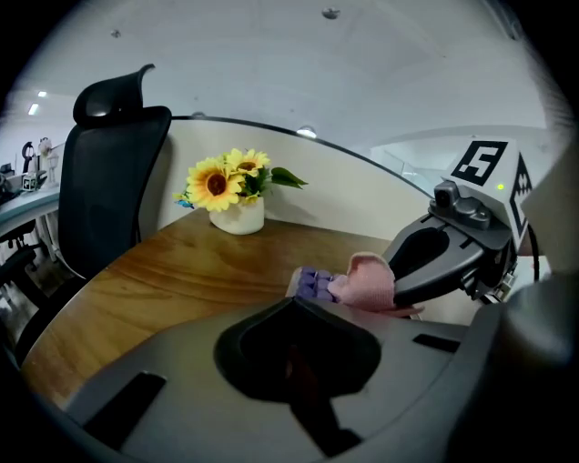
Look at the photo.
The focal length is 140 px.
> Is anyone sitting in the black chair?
No, the black chair is empty.
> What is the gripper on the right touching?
A pink cloth-like item
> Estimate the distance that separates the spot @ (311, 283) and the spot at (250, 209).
Roughly 190 millimetres
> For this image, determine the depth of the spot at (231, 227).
Roughly 266 millimetres
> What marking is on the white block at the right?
It has a black-and-white square marker pattern.
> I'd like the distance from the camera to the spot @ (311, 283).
Roughly 146 millimetres
